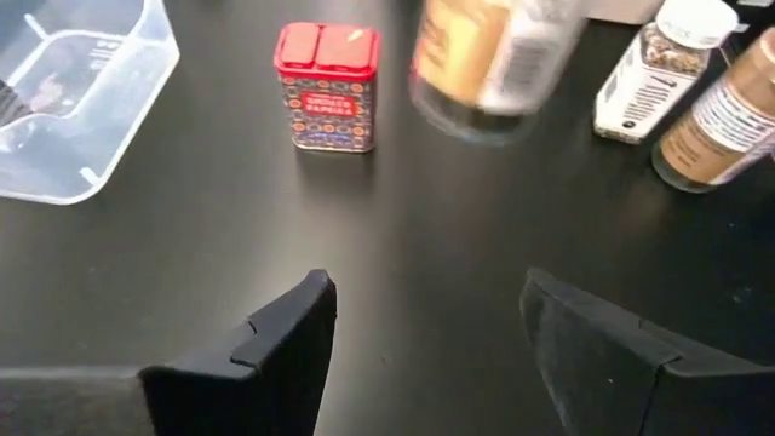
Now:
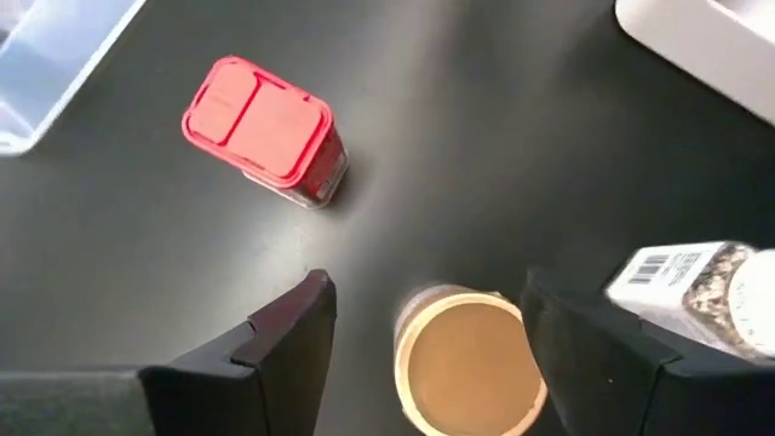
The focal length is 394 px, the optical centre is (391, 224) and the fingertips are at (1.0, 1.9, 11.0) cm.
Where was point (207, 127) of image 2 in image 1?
[296, 57]
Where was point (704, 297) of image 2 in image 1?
[651, 50]
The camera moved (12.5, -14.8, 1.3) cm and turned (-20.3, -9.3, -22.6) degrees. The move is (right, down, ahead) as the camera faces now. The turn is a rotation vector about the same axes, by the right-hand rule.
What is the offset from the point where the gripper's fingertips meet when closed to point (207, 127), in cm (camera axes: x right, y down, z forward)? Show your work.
In image 1: (296, 57)
Lens distortion: small
With the camera's turn undone = (296, 57) rotated by (20.3, 9.3, 22.6) degrees = (465, -159)
Parallax in y = -159 - 127 = -286 px
Pixels from centre = -159 - 224 = -383 px
Depth = (focal length · move down - pixels from centre · move ahead) / parallax = (394 · (-14.8) - (-383) · 1.3) / (-286) = (-5831.2 - (-497.9)) / (-286) = -5333.3 / (-286) = 18.6 cm
Right of the camera = (x - centre x) · depth / focal length = (207 - 391) · 18.6 / 394 = -8.7 cm
Down from the camera = (y - centre y) · depth / focal length = (127 - 224) · 18.6 / 394 = -4.6 cm
From the fingertips = (right, down, depth) - fingertips = (-8.7, -4.6, 18.6) - (1.0, 1.9, 11.0) = (-9.7, -6.5, 7.6) cm
Between the fingers? no
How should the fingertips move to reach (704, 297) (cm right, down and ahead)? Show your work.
In image 1: (651, 50)
Lens distortion: small
With the camera's turn undone = (651, 50) rotated by (20.3, 9.3, 22.6) degrees = (935, -10)
Parallax in y = -10 - 297 = -307 px
Pixels from centre = -10 - 224 = -234 px
Depth = (focal length · move down - pixels from centre · move ahead) / parallax = (394 · (-14.8) - (-234) · 1.3) / (-307) = (-5831.2 - (-304.2)) / (-307) = -5527 / (-307) = 18.0 cm
Right of the camera ≈ 14.5 cm
Down from the camera ≈ 3.4 cm
From the fingertips = (right, down, depth) - fingertips = (14.5, 3.4, 18.0) - (1.0, 1.9, 11.0) = (13.5, 1.5, 7.0) cm
Between the fingers? no
